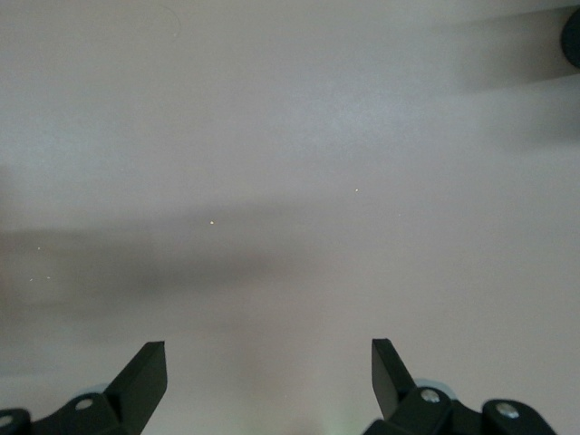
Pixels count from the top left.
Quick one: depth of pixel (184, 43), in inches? 21.3 in
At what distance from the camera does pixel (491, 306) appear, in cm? 59.4 cm
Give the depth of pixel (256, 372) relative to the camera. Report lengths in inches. 25.0 in
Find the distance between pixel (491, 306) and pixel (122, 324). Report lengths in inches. 25.6 in
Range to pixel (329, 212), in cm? 57.7 cm
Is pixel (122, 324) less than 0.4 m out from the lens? no
